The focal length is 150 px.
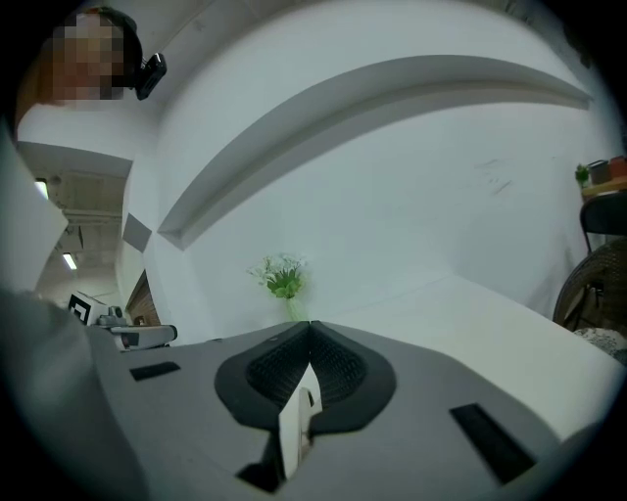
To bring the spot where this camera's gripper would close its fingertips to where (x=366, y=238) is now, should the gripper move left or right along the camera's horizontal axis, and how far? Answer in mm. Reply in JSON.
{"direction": "right", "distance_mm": 182}

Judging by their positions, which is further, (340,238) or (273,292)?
(340,238)

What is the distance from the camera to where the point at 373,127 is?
1.405ft

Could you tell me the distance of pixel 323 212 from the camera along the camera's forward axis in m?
0.51

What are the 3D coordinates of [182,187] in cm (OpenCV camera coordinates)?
(-62.9, -29.5, 54.2)

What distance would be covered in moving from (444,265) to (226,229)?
90.9 cm

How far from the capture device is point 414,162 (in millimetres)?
399

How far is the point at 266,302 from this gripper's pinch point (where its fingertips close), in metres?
0.57

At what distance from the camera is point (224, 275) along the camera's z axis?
0.69m

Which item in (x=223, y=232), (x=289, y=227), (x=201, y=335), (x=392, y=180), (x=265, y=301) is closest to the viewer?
(x=392, y=180)

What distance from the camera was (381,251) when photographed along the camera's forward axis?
457mm

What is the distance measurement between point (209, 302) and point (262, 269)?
64.7 cm

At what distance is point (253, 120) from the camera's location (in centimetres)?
39.5

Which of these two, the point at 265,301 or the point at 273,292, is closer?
the point at 273,292

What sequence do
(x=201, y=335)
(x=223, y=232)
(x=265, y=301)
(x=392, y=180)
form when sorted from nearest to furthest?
(x=392, y=180) → (x=265, y=301) → (x=223, y=232) → (x=201, y=335)

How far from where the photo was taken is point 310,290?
541 mm

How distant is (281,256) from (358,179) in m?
0.36

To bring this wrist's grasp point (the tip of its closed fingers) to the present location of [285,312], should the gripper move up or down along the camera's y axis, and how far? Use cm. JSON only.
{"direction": "down", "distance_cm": 21.5}

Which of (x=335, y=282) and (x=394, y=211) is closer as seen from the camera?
(x=394, y=211)

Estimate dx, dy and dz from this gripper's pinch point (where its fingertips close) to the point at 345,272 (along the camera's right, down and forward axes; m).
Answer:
(0.116, 0.029, 0.391)

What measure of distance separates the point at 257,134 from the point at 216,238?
535 mm

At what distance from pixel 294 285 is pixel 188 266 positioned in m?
0.84

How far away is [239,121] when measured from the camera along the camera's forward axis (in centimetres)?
41.5

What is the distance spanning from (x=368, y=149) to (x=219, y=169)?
61.3 cm

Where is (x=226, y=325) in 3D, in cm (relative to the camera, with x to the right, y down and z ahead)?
(-49.6, 43.9, 71.8)

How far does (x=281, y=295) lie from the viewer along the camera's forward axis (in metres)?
0.46

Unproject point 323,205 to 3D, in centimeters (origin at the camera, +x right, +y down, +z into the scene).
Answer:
(3.5, -15.0, 50.7)
